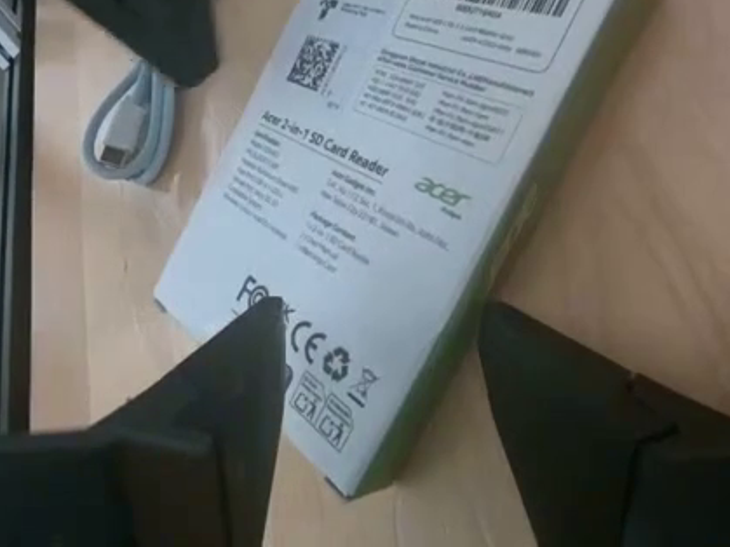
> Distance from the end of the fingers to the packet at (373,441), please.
The packet at (373,441) is 2.2 centimetres away.
